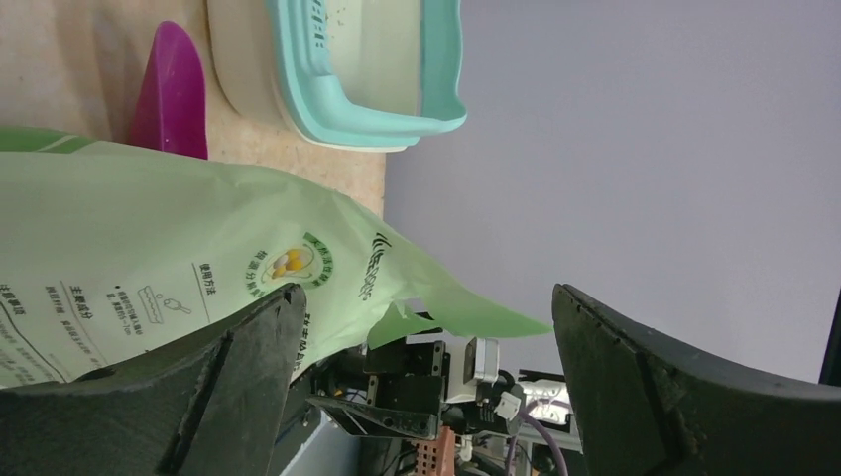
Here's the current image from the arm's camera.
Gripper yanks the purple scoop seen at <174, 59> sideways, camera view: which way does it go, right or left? right
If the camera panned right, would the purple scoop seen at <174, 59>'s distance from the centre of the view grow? yes
